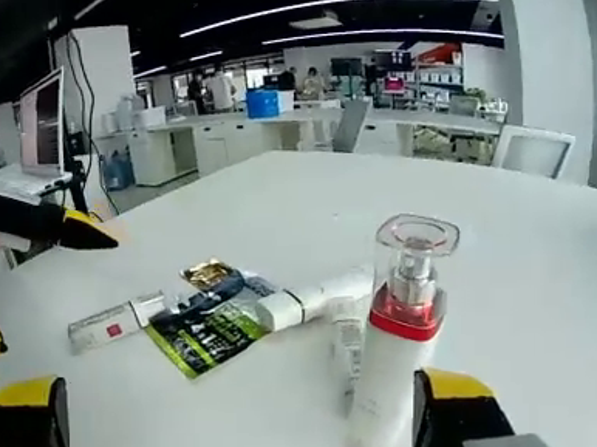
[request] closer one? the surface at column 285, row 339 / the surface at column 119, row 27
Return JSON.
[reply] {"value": "surface at column 285, row 339"}
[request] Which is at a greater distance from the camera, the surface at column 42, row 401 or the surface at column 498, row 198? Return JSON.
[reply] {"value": "surface at column 498, row 198"}
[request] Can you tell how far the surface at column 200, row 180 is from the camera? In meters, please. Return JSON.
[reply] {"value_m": 0.920}
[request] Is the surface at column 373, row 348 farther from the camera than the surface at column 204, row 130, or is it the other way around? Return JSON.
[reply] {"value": "surface at column 204, row 130"}
